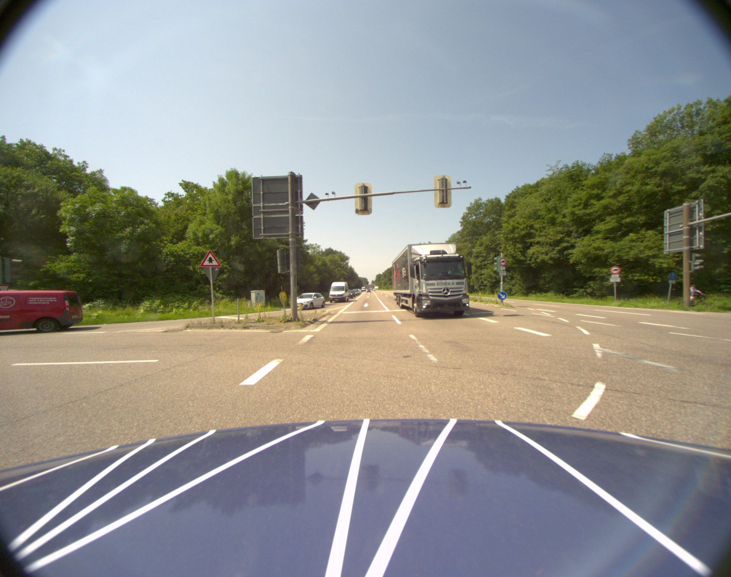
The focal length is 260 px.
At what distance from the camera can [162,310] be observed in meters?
17.7

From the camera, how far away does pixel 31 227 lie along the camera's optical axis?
727 inches

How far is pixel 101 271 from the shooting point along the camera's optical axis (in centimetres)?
1854

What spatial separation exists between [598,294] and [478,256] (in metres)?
27.2

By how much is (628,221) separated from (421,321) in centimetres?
2581

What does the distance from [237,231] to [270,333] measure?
23.8 meters

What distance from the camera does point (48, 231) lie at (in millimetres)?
19302

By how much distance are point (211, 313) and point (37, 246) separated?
14049 mm

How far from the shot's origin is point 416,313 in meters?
13.3

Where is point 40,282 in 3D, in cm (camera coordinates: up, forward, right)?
(58, 1700, -2160)

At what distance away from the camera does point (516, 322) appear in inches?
415

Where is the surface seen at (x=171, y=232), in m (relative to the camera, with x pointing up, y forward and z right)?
(5.88, 25.80, -19.65)

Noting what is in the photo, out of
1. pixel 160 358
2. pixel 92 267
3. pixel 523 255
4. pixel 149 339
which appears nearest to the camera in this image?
pixel 160 358

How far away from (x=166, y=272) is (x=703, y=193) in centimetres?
4500

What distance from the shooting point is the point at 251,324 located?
1148 centimetres

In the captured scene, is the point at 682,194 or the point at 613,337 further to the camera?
the point at 682,194

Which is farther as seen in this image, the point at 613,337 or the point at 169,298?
the point at 169,298

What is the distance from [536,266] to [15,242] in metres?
51.2

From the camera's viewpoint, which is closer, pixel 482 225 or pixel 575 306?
pixel 575 306

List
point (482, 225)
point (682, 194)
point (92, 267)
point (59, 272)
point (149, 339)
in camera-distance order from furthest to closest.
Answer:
point (482, 225) → point (682, 194) → point (92, 267) → point (59, 272) → point (149, 339)

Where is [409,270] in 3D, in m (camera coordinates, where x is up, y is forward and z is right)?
(1.17, 14.38, 2.40)

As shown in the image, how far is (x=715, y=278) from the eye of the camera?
2213cm

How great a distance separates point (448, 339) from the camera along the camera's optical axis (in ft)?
25.7
